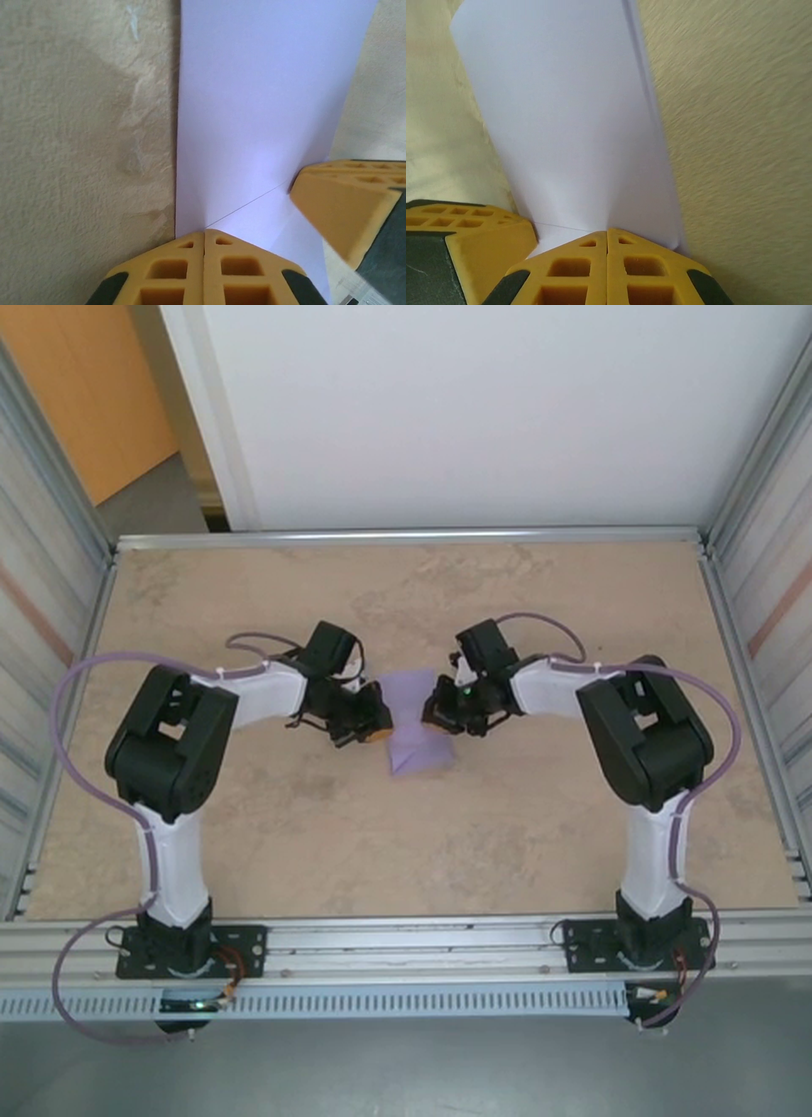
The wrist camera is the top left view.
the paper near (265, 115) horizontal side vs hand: right
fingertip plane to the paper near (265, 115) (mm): 16
